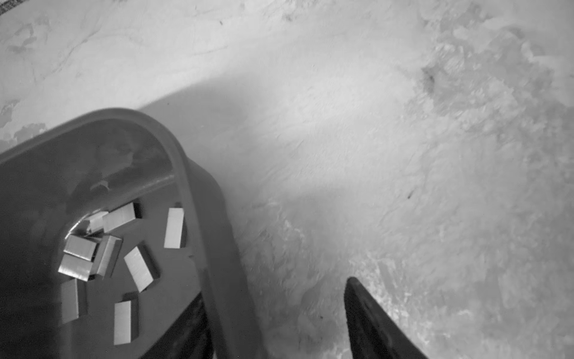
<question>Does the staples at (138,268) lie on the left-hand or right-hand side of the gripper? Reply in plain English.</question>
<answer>It's left for the staples at (138,268).</answer>
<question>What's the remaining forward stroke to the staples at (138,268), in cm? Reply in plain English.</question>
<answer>3.6 cm or so.</answer>
